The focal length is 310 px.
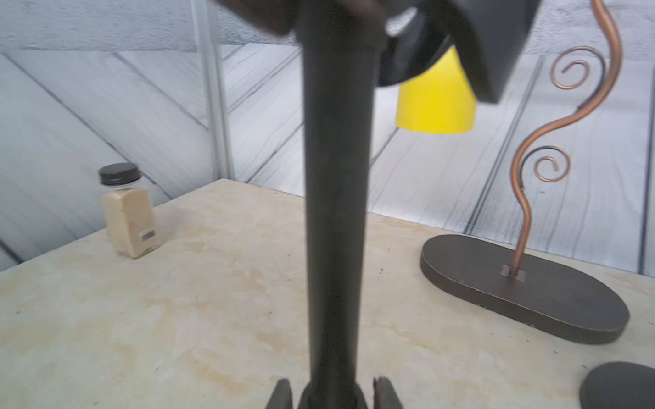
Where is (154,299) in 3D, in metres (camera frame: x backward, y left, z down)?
(-0.338, 0.187, 0.096)

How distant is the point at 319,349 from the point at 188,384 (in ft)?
0.794

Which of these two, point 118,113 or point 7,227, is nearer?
point 7,227

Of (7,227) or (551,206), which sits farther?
(551,206)

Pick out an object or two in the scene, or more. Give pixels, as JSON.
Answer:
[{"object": "black microphone stand pole", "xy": [336, 201]}]

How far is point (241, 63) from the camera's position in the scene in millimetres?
596

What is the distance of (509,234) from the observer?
49.0cm

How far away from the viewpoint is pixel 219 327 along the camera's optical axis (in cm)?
30.6

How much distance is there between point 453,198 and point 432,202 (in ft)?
0.117

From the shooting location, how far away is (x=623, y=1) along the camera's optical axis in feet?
1.213

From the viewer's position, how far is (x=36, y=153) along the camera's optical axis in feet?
1.277

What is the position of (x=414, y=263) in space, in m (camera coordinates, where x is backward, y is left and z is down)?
(-0.411, -0.118, 0.075)

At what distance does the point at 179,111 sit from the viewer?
0.570 m

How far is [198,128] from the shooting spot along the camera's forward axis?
61.6 cm

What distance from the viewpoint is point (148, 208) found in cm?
39.8

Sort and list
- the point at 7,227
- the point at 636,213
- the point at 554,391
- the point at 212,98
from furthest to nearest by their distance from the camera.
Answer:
the point at 212,98 > the point at 636,213 > the point at 7,227 > the point at 554,391

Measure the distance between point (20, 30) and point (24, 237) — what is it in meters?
0.225

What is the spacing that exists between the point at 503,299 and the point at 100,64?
1.928 ft
